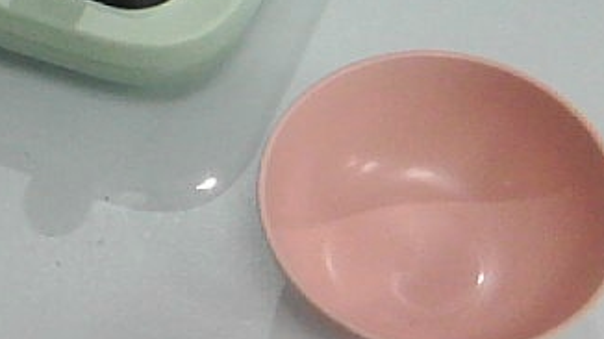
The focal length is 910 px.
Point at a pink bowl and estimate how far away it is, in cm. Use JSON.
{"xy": [443, 215], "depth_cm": 38.7}
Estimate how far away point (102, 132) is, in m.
0.428
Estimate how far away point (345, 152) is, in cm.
38.7
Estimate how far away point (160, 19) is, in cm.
38.0
